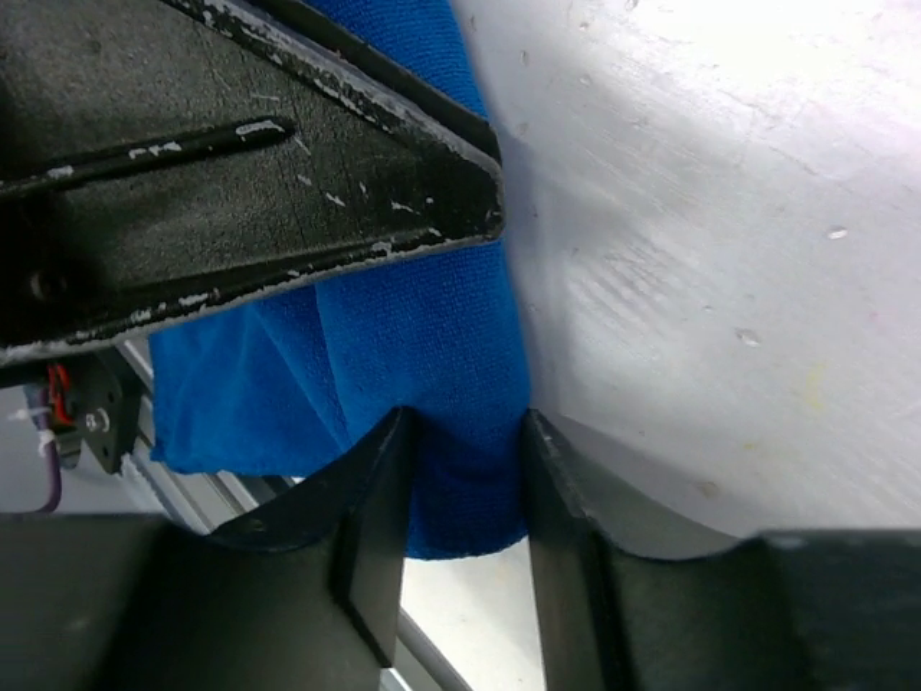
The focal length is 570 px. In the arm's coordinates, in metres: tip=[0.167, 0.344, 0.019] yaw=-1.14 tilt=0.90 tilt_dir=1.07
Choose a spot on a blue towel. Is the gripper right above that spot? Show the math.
Blue towel: at (403, 331)
Spot straight below the gripper: (466, 422)
Error right in the picture ≈ -0.005 m
Error up in the picture ≈ 0.025 m
Picture right, in the arm's axes = (cos(yaw), sin(yaw)) = (cos(-1.14), sin(-1.14)) = (0.418, -0.909)
Picture up, in the arm's axes = (-sin(yaw), cos(yaw)) = (0.909, 0.418)
Move = error right × picture right + error up × picture up = -0.005 × (0.418, -0.909) + 0.025 × (0.909, 0.418) = (0.021, 0.015) m
Target = tip + move = (0.167, 0.344) + (0.021, 0.015) = (0.188, 0.359) m
Length of the move = √(0.021² + 0.015²) = 0.026 m
Lined up (within 0.02 m)? 0.026 ≥ 0.02, so no
